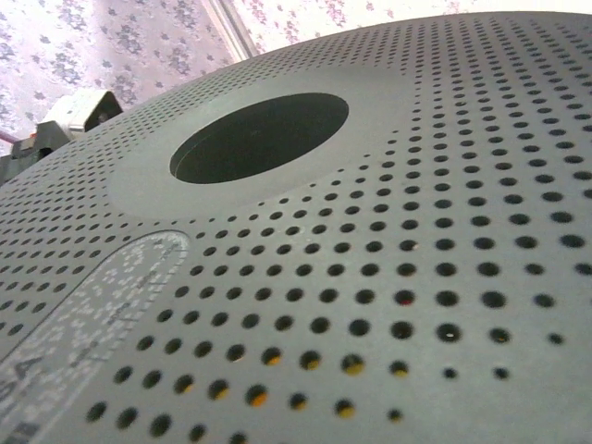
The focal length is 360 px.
Prompt: distance from point (23,69) to point (59,78)? Give it in cm. No need to be exact. Answer in JSON.
Response: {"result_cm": 5}

Prompt: distance point (54,121) and point (286,20)
Give it in cm. No need to be exact. Answer in JSON.
Response: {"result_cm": 50}

Prompt: From the camera's point of view, how much farther is point (250,55) than point (286,20)? Give it in cm. No need to be exact. Answer in JSON.
Response: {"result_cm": 12}

Prompt: Point (23,69) closer than point (298,389)? Answer in JSON.
Response: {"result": false}

Prompt: how far away is point (59,78) from the camera in this shot
Give it in cm. No need to be exact. Answer in JSON.
Response: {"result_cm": 57}

Prompt: dist point (294,39) to point (298,389)? Give it in cm. No need to be exact. Answer in JSON.
Response: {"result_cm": 66}

Prompt: Work out how far point (294,39) is from the camera's viewpoint. Give it in cm. No need to be exact. Answer in JSON.
Response: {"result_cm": 62}

Prompt: Say the depth of point (54,121). Give it in cm. No need to be exact. Answer in JSON.
Response: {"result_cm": 21}

